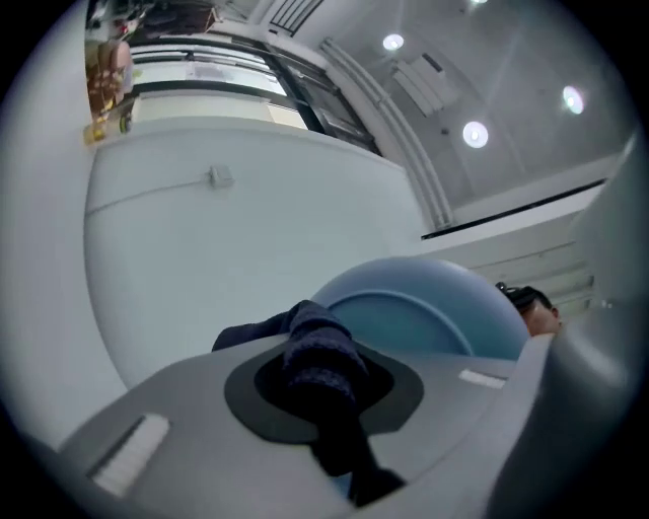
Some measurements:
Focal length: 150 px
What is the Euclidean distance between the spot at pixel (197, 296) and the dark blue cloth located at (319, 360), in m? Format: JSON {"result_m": 0.510}
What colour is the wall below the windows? The wall is white.
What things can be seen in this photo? Dark fabric, rounded blue object, grey panel with an opening, white wall, windows, ceiling lights, part of a person's head
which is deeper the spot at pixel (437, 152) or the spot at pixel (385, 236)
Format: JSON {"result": "spot at pixel (437, 152)"}
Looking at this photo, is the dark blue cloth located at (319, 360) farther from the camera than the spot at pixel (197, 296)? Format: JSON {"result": false}
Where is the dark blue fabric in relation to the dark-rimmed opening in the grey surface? The dark blue fabric is going through the dark-rimmed opening.
